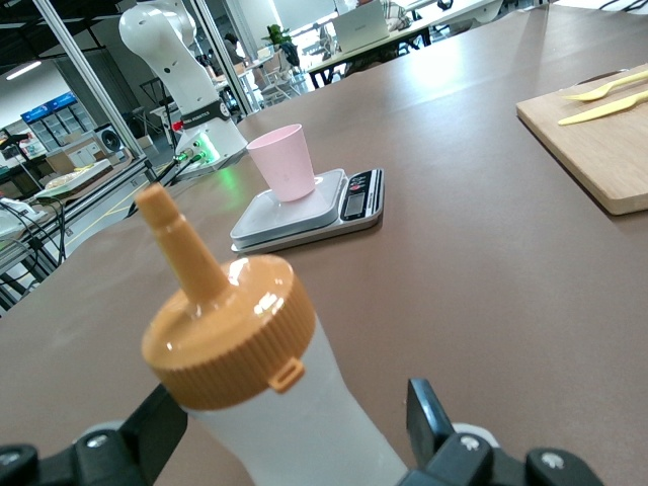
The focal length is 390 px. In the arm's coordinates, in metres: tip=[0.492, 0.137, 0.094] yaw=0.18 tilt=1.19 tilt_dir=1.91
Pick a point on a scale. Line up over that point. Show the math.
Scale: pixel (345, 205)
Going straight down, the gripper lands at: (300, 387)
Offset right in the picture ≈ 0.010 m
Offset up in the picture ≈ 0.341 m
Picture right, in the arm's axes = (cos(yaw), sin(yaw)) = (cos(0.18), sin(0.18)) = (0.984, 0.179)
Picture up, in the arm's axes = (-sin(yaw), cos(yaw)) = (-0.179, 0.984)
Move = offset right × picture right + offset up × picture up = 0.010 × (0.984, 0.179) + 0.341 × (-0.179, 0.984) = (-0.051, 0.337) m
New position = tip + move = (0.492, 0.137) + (-0.051, 0.337) = (0.441, 0.474) m
Distance to move = √((-0.051)² + 0.337²) = 0.341 m
Lined up before the move (within 0.02 m)? 0.341 ≥ 0.02, so no
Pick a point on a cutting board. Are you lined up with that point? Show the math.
Cutting board: pixel (603, 151)
Going straight down, the gripper lands at: (300, 387)
Offset right in the picture ≈ 0.280 m
Offset up in the picture ≈ 0.271 m
Picture right, in the arm's axes = (cos(yaw), sin(yaw)) = (cos(0.18), sin(0.18)) = (0.984, 0.179)
Picture up, in the arm's axes = (-sin(yaw), cos(yaw)) = (-0.179, 0.984)
Move = offset right × picture right + offset up × picture up = 0.280 × (0.984, 0.179) + 0.271 × (-0.179, 0.984) = (0.227, 0.317) m
New position = tip + move = (0.492, 0.137) + (0.227, 0.317) = (0.719, 0.454) m
Distance to move = √(0.227² + 0.317²) = 0.390 m
Lined up (within 0.02 m)? 0.390 ≥ 0.02, so no
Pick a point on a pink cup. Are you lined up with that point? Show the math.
Pink cup: pixel (279, 152)
Going straight down, the gripper lands at: (300, 387)
Offset right in the picture ≈ -0.041 m
Offset up in the picture ≈ 0.359 m
Picture right, in the arm's axes = (cos(yaw), sin(yaw)) = (cos(0.18), sin(0.18)) = (0.984, 0.179)
Picture up, in the arm's axes = (-sin(yaw), cos(yaw)) = (-0.179, 0.984)
Move = offset right × picture right + offset up × picture up = -0.041 × (0.984, 0.179) + 0.359 × (-0.179, 0.984) = (-0.105, 0.346) m
New position = tip + move = (0.492, 0.137) + (-0.105, 0.346) = (0.387, 0.483) m
Distance to move = √((-0.105)² + 0.346²) = 0.362 m
Lined up (within 0.02 m)? 0.362 ≥ 0.02, so no
